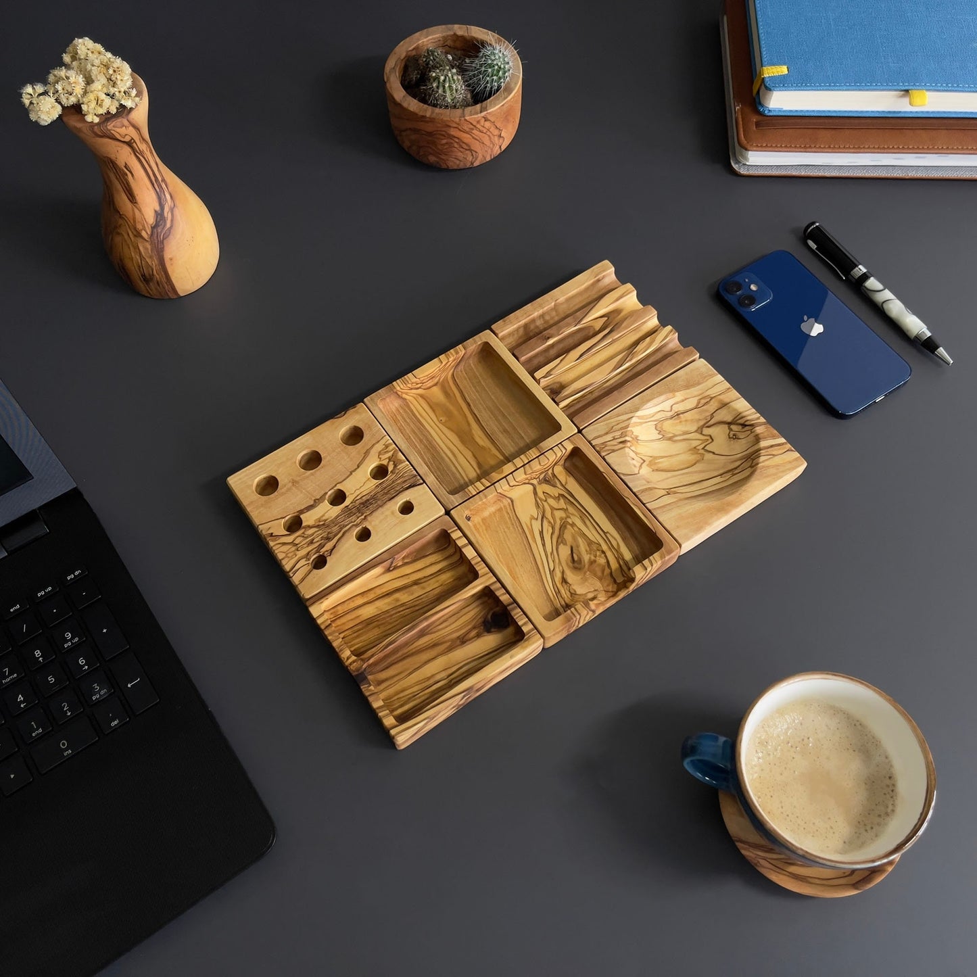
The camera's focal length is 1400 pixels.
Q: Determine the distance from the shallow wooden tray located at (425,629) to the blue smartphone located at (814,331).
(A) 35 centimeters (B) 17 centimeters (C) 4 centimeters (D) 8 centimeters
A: (A)
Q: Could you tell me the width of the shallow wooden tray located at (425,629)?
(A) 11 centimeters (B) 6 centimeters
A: (A)
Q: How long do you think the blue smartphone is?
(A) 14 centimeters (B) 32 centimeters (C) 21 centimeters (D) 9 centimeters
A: (A)
